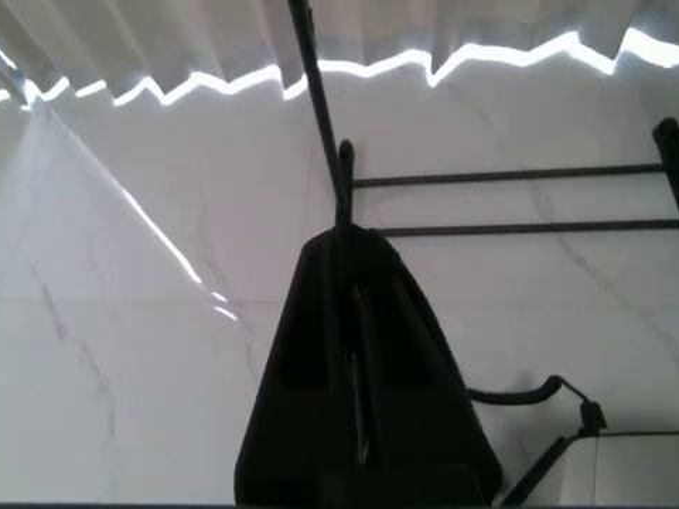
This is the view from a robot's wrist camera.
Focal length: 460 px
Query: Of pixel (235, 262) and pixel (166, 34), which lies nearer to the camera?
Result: pixel (235, 262)
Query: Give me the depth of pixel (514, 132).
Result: 45.0 inches
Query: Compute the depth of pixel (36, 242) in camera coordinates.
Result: 44.2 inches
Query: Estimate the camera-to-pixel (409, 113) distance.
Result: 47.3 inches
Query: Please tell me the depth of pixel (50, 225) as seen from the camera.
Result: 45.1 inches
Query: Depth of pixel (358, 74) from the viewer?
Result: 50.3 inches
